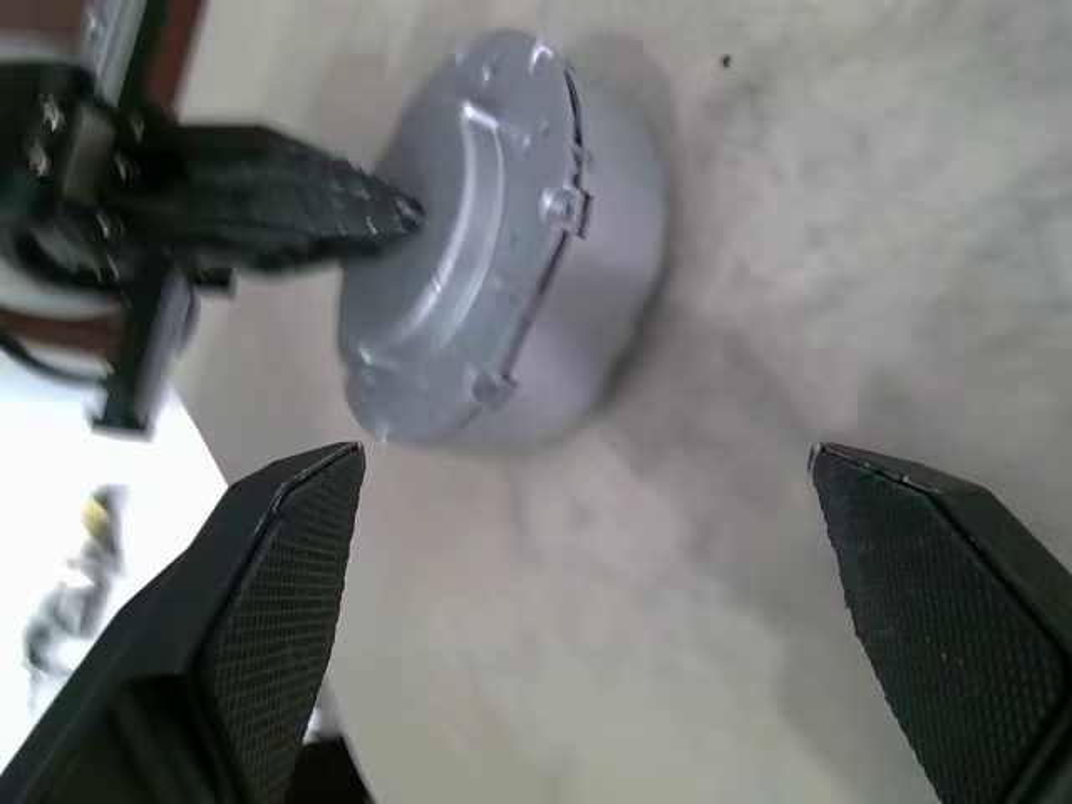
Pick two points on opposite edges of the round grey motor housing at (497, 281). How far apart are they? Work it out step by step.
Real size ≈ 7.6 cm
Opposite edges: (445, 445), (568, 64)
Size in the image = √((568 - 445)² + (445 - 64)²) = 400 px
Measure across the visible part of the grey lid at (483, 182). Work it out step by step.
Real size ≈ 8.6 cm
Opposite edges: (380, 437), (540, 43)
Size in the image = √((540 - 380)² + (437 - 43)²) = 425 px
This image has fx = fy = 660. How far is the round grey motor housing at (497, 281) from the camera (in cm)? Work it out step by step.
Depth = focal length × real size / size in the image = 660 × 7.6 / 400 = 12.5 cm
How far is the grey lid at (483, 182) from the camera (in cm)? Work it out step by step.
Depth = focal length × real size / size in the image = 660 × 8.6 / 425 = 13.4 cm
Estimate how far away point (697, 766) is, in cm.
11.5
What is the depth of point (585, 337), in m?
0.128
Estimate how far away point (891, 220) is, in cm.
10.2
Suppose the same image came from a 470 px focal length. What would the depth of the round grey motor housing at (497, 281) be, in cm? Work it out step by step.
Depth = focal length × real size / size in the image = 470 × 7.6 / 400 = 8.9 cm
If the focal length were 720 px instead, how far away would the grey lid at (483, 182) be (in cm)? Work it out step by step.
Depth = focal length × real size / size in the image = 720 × 8.6 / 425 = 14.6 cm
